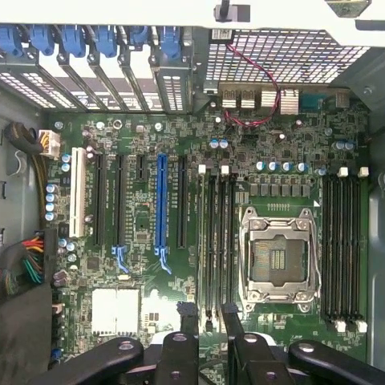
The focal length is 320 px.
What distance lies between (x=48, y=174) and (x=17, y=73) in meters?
0.117

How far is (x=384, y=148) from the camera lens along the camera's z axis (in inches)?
11.77

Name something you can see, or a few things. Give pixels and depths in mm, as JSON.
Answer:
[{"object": "socket", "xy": [276, 256], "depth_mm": 315}]

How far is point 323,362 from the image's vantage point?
9.4 cm

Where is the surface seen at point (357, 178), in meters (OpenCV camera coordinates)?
(0.165, -0.014, 0.313)

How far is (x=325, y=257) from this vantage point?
0.316 meters

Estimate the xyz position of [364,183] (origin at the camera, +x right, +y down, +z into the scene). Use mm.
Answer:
(175, -9, 318)

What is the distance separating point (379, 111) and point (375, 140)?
0.151 feet

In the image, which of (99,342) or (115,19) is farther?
(99,342)

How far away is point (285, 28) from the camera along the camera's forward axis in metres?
0.173

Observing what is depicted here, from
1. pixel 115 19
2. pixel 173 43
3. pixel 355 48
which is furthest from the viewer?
pixel 355 48

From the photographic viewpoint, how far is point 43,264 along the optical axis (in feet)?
0.967

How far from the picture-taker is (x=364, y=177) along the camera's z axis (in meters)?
0.313

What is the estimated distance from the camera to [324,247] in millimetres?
315

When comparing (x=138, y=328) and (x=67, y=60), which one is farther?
(x=138, y=328)

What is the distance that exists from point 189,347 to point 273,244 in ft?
0.750

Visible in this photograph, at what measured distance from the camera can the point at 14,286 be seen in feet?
0.817

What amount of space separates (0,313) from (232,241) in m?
0.203
